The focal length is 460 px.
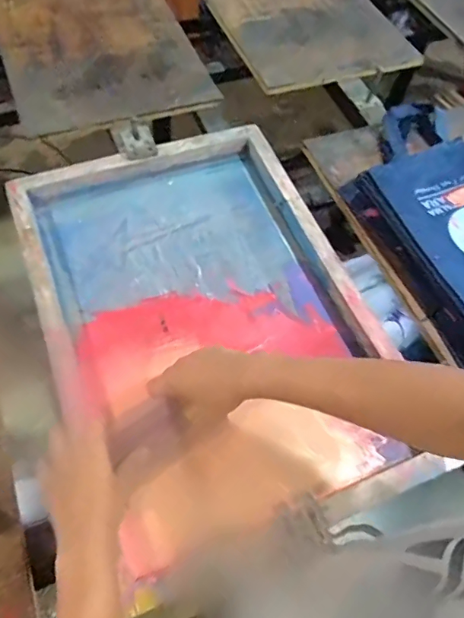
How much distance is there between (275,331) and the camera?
0.698m

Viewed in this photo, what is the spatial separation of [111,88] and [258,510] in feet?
2.858

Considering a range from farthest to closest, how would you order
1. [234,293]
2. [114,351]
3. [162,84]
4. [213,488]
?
[162,84]
[234,293]
[114,351]
[213,488]

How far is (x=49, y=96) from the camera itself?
0.923m

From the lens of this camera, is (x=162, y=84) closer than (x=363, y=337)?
No

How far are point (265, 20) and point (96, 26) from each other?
0.394 m

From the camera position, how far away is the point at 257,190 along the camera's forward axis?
82.5 centimetres

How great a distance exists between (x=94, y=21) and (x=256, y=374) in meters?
1.010

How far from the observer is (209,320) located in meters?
0.697

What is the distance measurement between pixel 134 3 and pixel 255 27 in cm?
29.9

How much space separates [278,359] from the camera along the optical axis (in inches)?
17.85

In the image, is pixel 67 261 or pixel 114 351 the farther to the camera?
pixel 67 261

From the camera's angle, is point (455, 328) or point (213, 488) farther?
point (455, 328)

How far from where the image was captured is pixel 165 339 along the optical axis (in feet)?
2.202

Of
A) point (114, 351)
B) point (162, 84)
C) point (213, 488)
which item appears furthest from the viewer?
point (162, 84)

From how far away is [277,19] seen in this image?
1.104 m

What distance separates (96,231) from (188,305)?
20.5 cm

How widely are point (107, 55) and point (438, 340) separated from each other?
2.955ft

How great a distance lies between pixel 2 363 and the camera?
66.0 cm

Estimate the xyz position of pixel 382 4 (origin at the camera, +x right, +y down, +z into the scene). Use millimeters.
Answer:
(461, -930, 1433)

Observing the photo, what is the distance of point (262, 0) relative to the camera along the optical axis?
3.658 feet

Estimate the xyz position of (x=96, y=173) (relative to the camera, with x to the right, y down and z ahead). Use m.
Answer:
(-0.235, -0.235, 0.799)

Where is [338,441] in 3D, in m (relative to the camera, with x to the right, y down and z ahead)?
(0.142, 0.177, 0.619)
